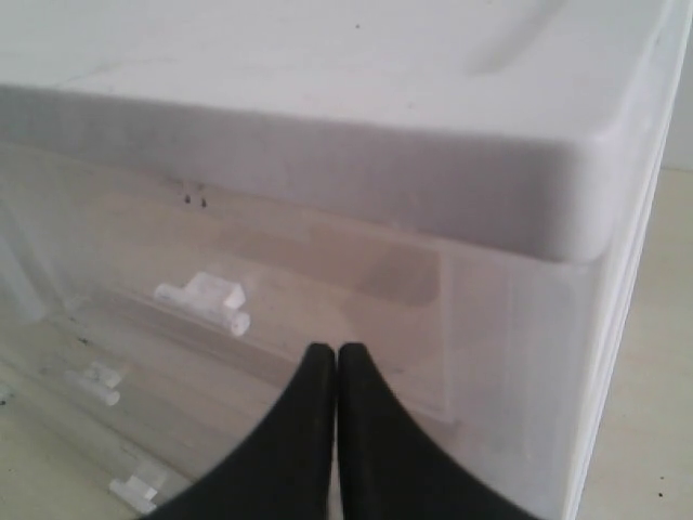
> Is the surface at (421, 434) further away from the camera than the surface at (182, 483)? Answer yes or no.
No
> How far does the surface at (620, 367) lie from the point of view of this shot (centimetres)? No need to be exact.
32
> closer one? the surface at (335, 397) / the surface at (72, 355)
surface at (335, 397)
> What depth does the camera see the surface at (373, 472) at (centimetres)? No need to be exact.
7
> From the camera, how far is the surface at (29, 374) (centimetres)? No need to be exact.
38
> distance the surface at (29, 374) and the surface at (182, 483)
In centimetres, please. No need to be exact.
17
